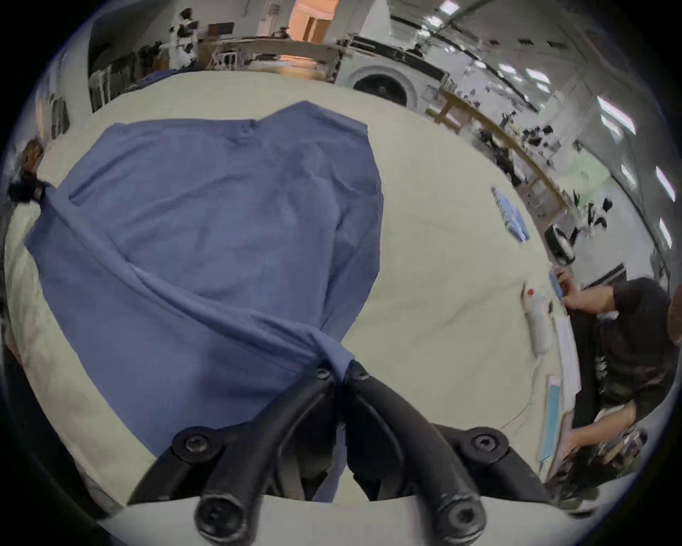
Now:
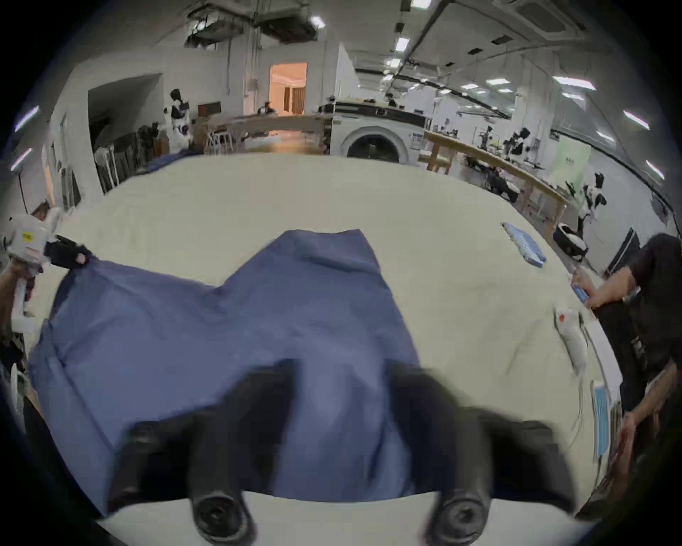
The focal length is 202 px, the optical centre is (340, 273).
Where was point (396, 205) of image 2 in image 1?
[381, 134]
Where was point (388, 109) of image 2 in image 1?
[407, 55]
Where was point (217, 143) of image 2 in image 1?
[221, 63]
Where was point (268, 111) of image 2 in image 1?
[283, 36]
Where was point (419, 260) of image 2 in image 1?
[385, 183]
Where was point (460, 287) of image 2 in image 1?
[423, 220]
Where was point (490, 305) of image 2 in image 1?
[453, 249]
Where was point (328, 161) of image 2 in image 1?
[327, 86]
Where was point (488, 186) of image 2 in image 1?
[494, 160]
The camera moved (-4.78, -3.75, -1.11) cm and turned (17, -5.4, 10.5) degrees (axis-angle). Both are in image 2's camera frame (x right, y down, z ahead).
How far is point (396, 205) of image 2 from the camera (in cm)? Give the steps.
In image 1: (381, 134)
Lens distortion: too large to triangulate
Depth ≈ 43.2 cm
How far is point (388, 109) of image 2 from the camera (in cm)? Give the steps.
In image 1: (407, 55)
Lens distortion: too large to triangulate
Depth ≈ 93.4 cm
